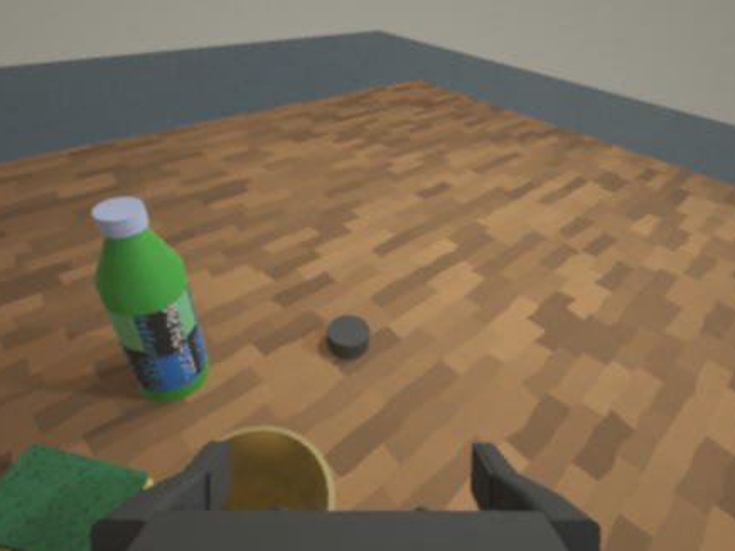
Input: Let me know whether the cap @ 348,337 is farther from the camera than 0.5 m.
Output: no
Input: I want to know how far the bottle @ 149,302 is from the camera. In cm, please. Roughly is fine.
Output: roughly 30 cm
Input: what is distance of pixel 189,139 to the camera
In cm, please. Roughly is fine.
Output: roughly 79 cm
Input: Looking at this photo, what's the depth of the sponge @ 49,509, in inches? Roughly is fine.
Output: roughly 10 in
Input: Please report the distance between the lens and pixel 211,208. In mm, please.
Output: roughly 606 mm
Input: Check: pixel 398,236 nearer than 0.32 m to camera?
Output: no
